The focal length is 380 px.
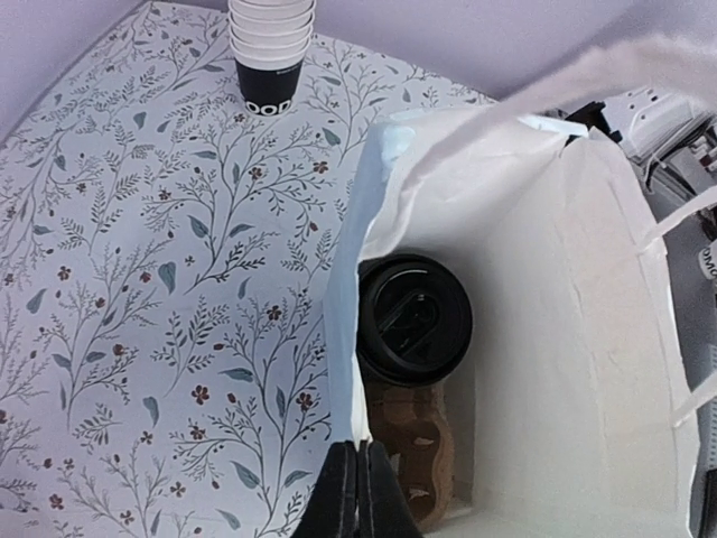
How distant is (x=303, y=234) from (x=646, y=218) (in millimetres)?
314

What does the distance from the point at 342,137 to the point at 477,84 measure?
0.311 metres

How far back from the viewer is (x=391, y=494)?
0.067 m

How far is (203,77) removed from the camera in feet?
1.506

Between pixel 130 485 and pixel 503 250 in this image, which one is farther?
pixel 130 485

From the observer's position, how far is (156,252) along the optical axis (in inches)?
14.03

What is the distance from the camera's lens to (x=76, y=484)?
0.251 m

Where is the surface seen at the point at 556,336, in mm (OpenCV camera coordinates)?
(119, 43, 202)

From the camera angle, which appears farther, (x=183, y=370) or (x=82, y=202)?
(x=82, y=202)

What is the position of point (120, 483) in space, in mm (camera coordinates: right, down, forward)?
(-215, 201, 264)

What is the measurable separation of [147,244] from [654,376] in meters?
0.430

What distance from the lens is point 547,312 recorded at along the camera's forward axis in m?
0.210

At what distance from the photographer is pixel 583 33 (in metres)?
0.460

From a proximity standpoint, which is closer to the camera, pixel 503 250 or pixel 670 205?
pixel 503 250

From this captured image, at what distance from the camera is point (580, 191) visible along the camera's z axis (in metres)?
0.184

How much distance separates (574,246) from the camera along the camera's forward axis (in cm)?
19.2

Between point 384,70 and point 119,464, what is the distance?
23.72 inches

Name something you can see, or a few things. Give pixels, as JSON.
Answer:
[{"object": "brown pulp carrier", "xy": [417, 443]}]
